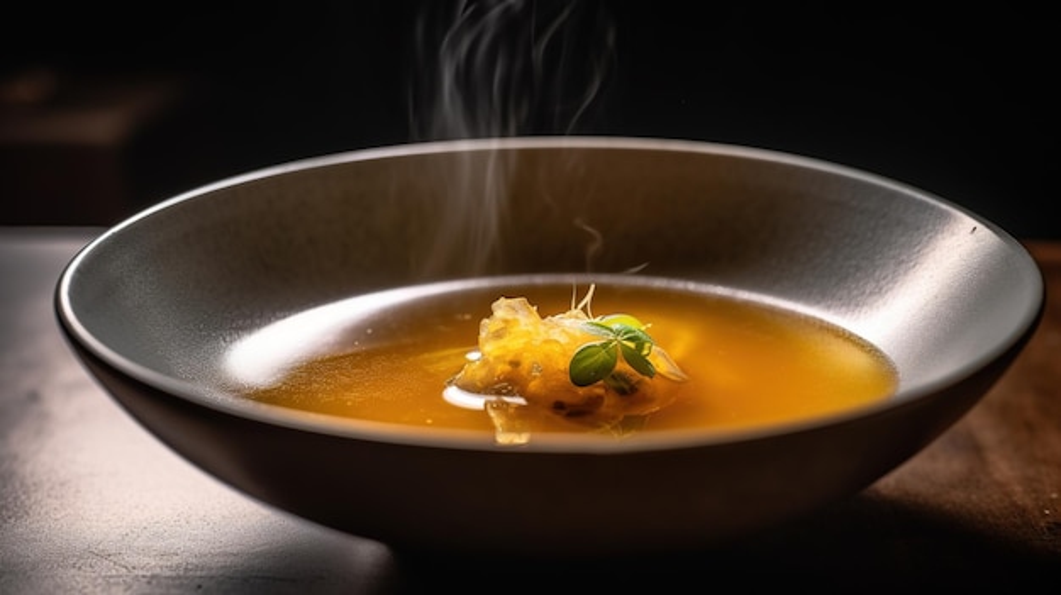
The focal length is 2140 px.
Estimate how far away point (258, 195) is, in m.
0.591
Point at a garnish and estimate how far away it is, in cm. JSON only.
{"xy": [611, 351], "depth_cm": 49.4}
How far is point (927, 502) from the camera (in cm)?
51.7
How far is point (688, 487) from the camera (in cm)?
40.8
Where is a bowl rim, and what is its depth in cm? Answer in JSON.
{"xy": [543, 441], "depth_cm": 40.4}
